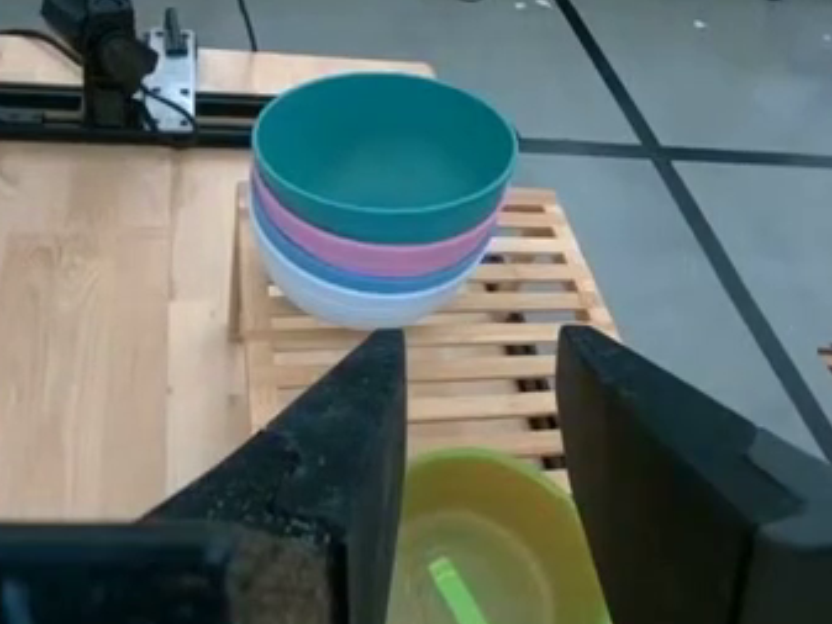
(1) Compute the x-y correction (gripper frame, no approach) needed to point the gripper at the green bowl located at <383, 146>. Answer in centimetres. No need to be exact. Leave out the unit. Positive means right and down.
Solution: (-2, 8)
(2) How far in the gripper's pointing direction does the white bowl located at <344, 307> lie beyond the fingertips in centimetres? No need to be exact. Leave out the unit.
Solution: 31
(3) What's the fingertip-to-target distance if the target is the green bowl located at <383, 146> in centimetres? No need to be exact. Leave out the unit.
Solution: 41
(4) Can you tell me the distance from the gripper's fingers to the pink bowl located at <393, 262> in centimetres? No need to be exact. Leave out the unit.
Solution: 31
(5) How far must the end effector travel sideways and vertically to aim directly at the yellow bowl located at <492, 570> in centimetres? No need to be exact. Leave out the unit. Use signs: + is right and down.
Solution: (4, 25)
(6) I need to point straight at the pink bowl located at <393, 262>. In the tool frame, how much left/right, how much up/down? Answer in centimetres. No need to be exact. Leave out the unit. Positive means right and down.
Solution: (-1, 11)
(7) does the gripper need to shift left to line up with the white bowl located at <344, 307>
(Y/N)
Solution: Y.
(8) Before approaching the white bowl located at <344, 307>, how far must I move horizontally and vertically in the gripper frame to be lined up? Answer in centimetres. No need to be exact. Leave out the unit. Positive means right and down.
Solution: (-4, 15)
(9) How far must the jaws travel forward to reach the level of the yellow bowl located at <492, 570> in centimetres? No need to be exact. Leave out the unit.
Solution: 22
